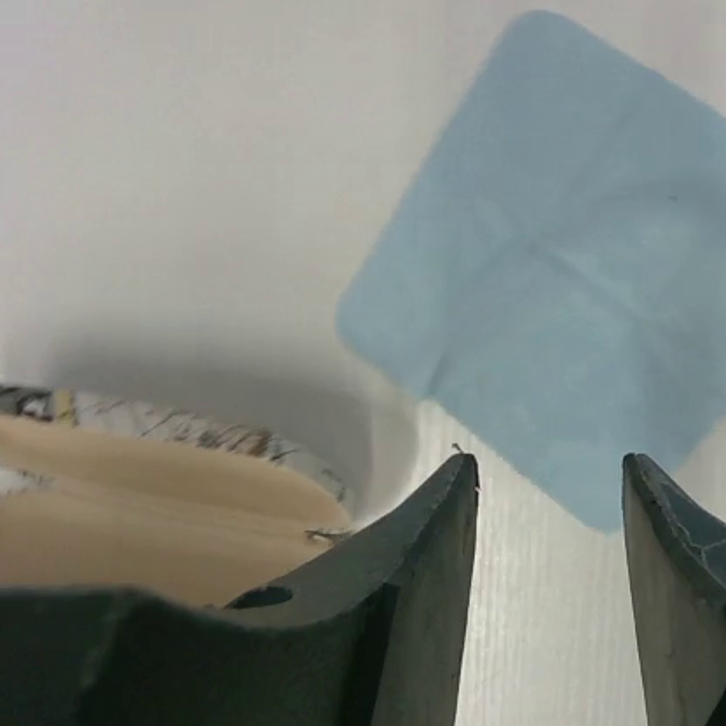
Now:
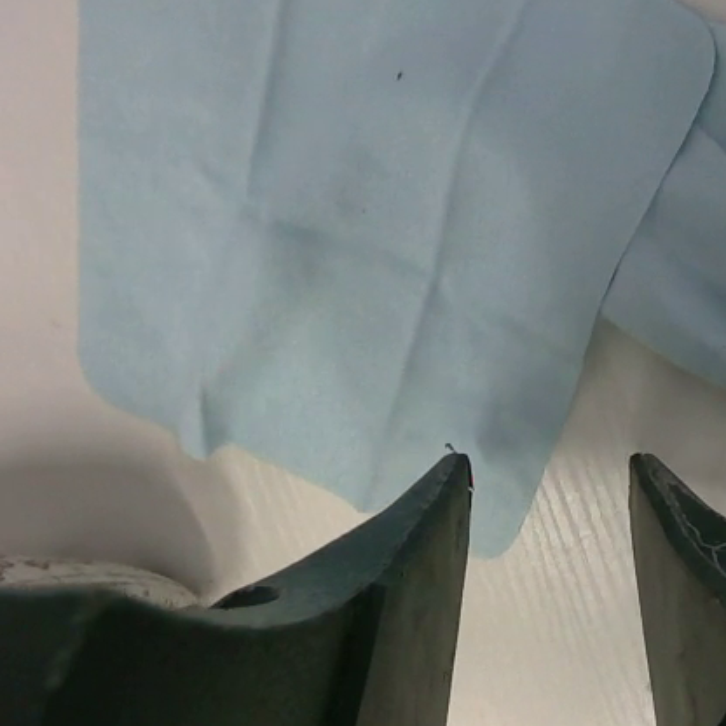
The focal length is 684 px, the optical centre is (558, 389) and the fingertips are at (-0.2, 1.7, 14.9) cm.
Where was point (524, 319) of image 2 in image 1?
[696, 363]
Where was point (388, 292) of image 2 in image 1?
[605, 323]
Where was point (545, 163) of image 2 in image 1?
out of view
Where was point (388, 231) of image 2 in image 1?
[623, 284]
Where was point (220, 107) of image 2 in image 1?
[537, 176]
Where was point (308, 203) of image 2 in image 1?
[577, 251]
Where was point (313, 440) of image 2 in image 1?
[502, 412]
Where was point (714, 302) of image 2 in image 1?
out of view
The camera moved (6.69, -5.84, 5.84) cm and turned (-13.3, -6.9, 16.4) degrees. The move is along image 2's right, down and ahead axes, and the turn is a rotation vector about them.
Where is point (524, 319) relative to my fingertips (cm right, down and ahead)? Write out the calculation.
In image 1: (696, 363)
Lens distortion: small
Corrected for the turn = (696, 363) rotated by (13.3, 6.9, -16.4) degrees = (754, 144)
Disparity in x = 754 - 524 = 230 px
Pixels from centre = 754 - 558 = 196 px
Depth = (focal length × move right - pixels from centre × move ahead) / disparity = (684 × 6.69 - 196 × 5.84) / 230 = (4575.96 - 1144.64) / 230 = 3431.32 / 230 = 14.9 cm
Right of the camera = (x - centre x) × depth / focal length = (524 - 558) × 14.9 / 684 = -0.7 cm
Down from the camera = (y - centre y) × depth / focal length = (319 - 389) × 14.9 / 684 = -1.5 cm
From the fingertips = (right, down, depth) - fingertips = (-0.7, -1.5, 14.9) - (-0.2, 1.7, 14.9) = (-0.5, -3.2, 0.0) cm
Between the fingers? no
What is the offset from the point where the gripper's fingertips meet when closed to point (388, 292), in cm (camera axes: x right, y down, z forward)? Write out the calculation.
In image 1: (605, 323)
Lens distortion: small
Corrected for the turn = (605, 323) rotated by (13.3, 6.9, -16.4) degrees = (647, 132)
Disparity in x = 647 - 388 = 259 px
Pixels from centre = 647 - 558 = 89 px
Depth = (focal length × move right - pixels from centre × move ahead) / disparity = (684 × 6.69 - 89 × 5.84) / 259 = (4575.96 - 519.76) / 259 = 4056.2 / 259 = 15.7 cm
Right of the camera = (x - centre x) × depth / focal length = (388 - 558) × 15.7 / 684 = -3.9 cm
Down from the camera = (y - centre y) × depth / focal length = (292 - 389) × 15.7 / 684 = -2.2 cm
From the fingertips = (right, down, depth) - fingertips = (-3.9, -2.2, 15.7) - (-0.2, 1.7, 14.9) = (-3.7, -3.9, 0.8) cm
Between the fingers? no
